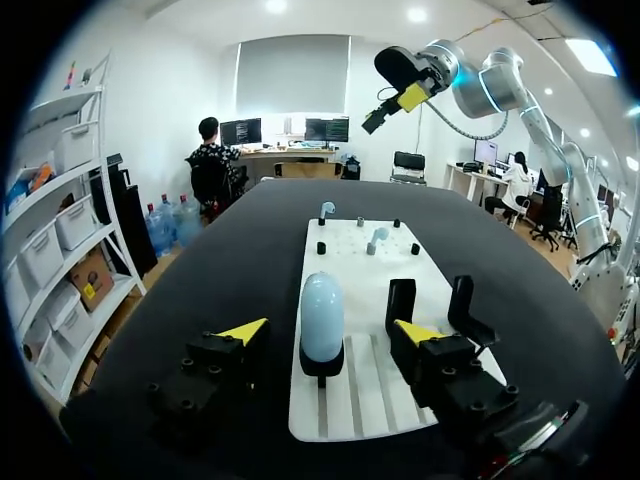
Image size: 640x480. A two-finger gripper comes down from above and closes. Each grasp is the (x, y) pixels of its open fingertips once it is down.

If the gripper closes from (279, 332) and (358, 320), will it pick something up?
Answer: Yes

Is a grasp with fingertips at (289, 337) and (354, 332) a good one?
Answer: Yes

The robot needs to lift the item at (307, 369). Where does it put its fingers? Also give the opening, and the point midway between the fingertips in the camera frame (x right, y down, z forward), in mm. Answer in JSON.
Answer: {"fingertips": [[283, 333], [361, 335]], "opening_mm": 46, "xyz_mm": [-5, 54, 115]}

